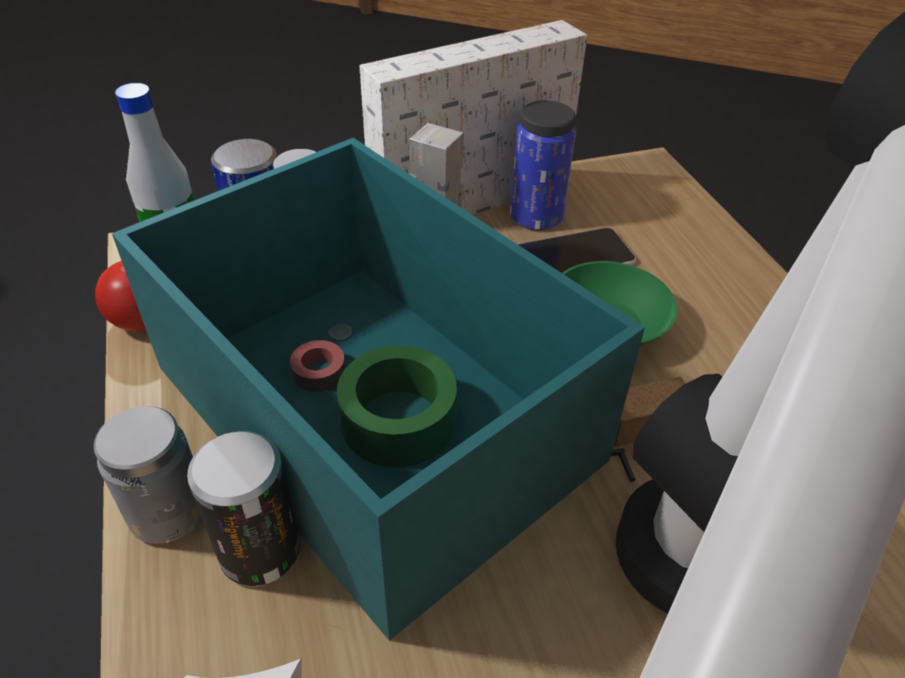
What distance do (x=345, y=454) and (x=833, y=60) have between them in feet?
8.530

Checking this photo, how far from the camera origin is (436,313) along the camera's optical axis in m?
0.809

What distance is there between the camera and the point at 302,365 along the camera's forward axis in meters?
0.757

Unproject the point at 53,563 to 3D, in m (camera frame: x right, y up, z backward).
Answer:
(-0.674, -0.379, -1.283)

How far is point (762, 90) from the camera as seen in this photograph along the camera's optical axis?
2.601 m

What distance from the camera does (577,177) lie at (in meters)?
1.058

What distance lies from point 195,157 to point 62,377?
0.882 metres

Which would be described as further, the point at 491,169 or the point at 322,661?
the point at 491,169

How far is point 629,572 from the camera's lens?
61.0cm

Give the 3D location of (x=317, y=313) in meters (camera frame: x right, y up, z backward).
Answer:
(-0.149, 0.029, -0.842)

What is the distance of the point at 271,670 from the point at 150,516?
267 millimetres

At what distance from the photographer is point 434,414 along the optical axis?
0.677m

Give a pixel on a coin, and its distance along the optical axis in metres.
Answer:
(340, 332), 0.817 metres

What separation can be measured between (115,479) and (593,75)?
2.443m

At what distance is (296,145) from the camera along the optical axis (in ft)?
7.488

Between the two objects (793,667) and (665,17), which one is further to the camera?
(665,17)

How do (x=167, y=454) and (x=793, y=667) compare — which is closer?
(x=793, y=667)

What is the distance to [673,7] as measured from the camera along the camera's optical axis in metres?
2.673
